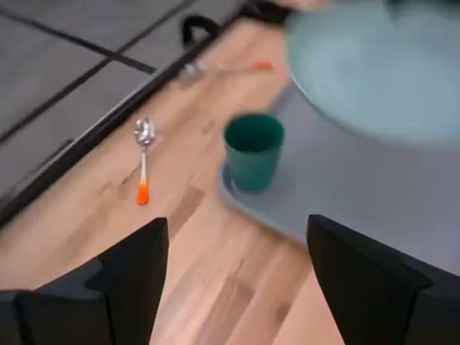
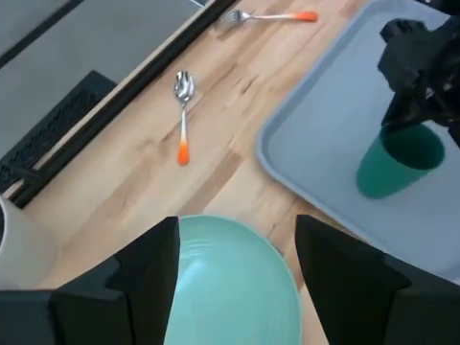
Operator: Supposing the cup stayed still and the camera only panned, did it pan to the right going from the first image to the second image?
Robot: no
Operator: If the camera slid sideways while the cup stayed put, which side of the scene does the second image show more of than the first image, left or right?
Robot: left
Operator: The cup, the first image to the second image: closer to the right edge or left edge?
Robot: right edge
